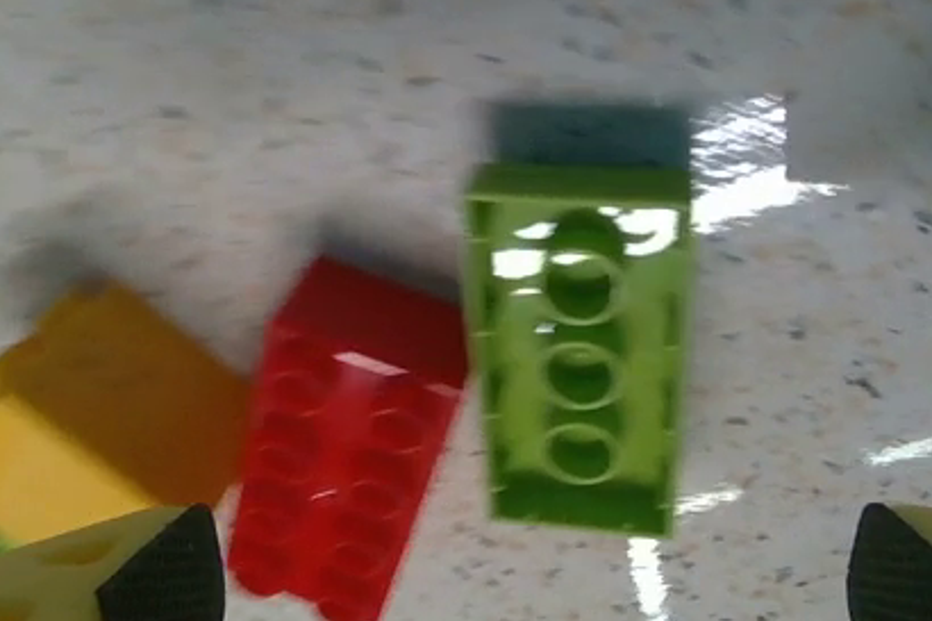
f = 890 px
(1) Moving a pointer leftward across the image, is the orange-yellow brick seen at <98, 417> reached after the green brick seen at <578, 349>?
Solution: Yes.
(2) Which direction would be a mistaken instruction for sliding from the orange-yellow brick seen at <98, 417> over to the green brick seen at <578, 349> in this image, left or right?
Solution: Left.
